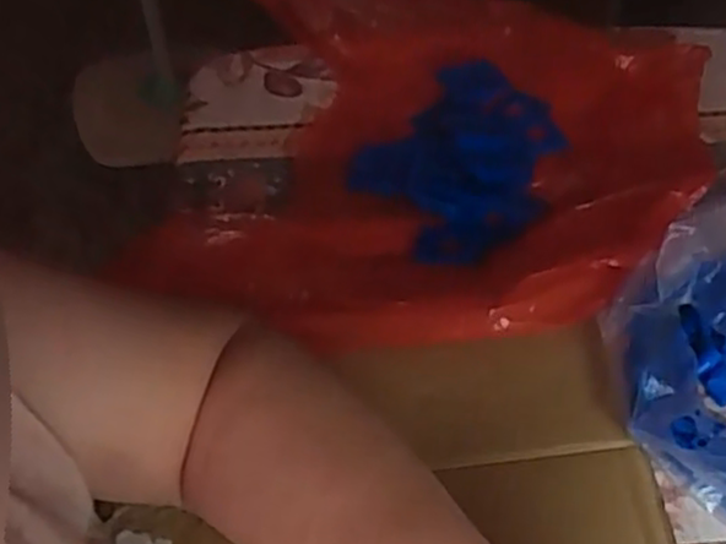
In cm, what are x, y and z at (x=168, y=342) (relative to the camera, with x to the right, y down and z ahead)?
(-7.6, 2.8, 34.1)

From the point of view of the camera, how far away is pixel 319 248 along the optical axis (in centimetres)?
48.6

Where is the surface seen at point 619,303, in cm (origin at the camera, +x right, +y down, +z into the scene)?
(13.3, 1.6, 42.3)

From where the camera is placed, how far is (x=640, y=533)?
0.37 meters

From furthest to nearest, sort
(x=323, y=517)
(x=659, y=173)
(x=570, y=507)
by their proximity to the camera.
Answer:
(x=659, y=173)
(x=570, y=507)
(x=323, y=517)

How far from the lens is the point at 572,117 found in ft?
1.87

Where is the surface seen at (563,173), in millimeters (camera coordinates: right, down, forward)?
(127, -63, 525)

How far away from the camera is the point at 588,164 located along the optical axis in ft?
1.73

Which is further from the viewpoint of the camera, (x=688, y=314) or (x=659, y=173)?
(x=659, y=173)

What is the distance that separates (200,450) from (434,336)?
5.44 inches

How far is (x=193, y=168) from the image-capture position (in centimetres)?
55.7

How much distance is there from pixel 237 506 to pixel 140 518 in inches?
3.58

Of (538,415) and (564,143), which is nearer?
(538,415)

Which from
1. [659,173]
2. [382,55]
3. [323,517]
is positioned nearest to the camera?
[323,517]

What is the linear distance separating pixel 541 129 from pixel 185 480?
1.098ft

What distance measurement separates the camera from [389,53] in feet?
2.06

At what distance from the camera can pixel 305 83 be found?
0.61m

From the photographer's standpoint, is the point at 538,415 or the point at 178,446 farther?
the point at 538,415

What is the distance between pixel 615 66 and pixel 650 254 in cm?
21.3

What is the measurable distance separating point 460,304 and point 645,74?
263 millimetres

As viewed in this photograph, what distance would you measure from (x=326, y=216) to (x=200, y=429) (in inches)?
8.18

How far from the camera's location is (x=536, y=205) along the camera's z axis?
19.98 inches

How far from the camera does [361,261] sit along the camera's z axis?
0.47 meters
